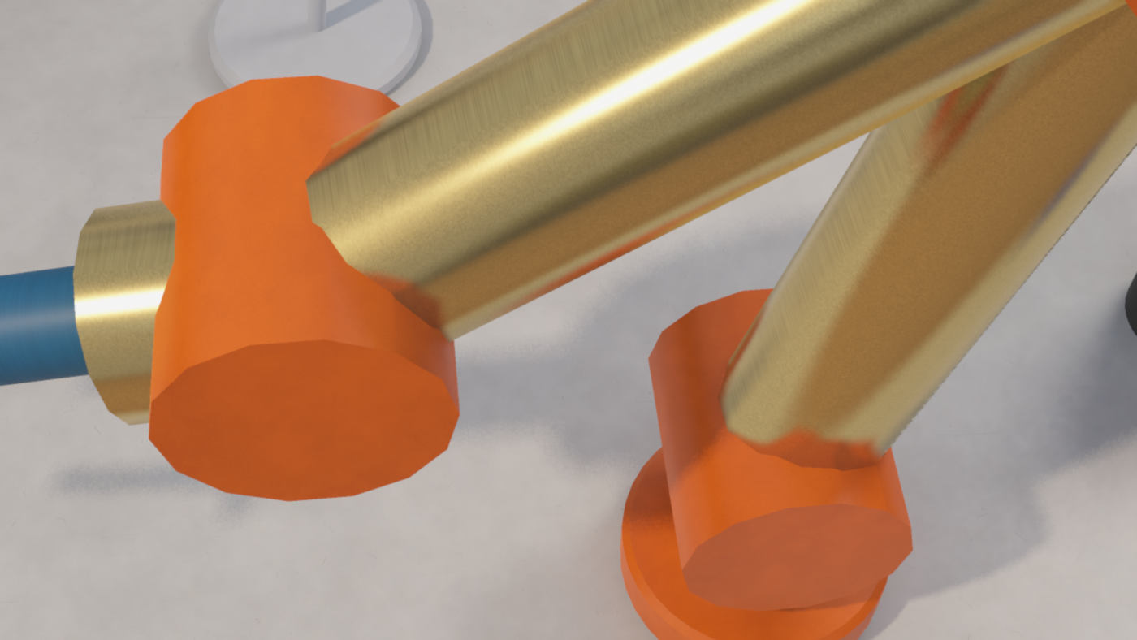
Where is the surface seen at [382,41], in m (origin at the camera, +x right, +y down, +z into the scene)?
(-0.121, -0.181, 1.066)

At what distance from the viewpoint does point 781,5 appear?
49.4 cm

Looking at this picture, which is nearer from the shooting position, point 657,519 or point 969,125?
point 969,125

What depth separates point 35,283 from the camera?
600mm

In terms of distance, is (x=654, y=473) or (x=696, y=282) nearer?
(x=654, y=473)

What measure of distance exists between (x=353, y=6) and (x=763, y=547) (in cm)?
52.0

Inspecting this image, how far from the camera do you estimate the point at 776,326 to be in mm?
689

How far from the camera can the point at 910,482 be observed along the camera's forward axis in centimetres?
90.5

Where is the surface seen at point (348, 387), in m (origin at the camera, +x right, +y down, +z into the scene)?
(-0.074, 0.023, 0.552)

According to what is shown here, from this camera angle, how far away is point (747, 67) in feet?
1.641

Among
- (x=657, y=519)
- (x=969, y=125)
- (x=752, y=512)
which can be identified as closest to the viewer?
(x=969, y=125)

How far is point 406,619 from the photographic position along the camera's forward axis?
0.855 m

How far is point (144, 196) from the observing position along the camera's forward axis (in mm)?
1014

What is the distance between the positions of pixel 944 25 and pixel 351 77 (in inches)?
24.33

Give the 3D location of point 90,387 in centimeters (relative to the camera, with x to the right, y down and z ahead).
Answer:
(-27.2, 3.9, 93.4)

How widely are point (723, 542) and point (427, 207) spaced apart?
258 millimetres

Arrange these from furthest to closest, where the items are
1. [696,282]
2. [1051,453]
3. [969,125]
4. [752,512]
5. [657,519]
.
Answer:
[696,282] → [1051,453] → [657,519] → [752,512] → [969,125]

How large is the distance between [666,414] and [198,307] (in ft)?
0.963

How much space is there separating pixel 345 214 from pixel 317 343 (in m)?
0.048

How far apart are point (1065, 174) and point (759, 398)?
0.192m

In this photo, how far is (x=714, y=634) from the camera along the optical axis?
2.672 ft

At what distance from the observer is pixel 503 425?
0.923 meters
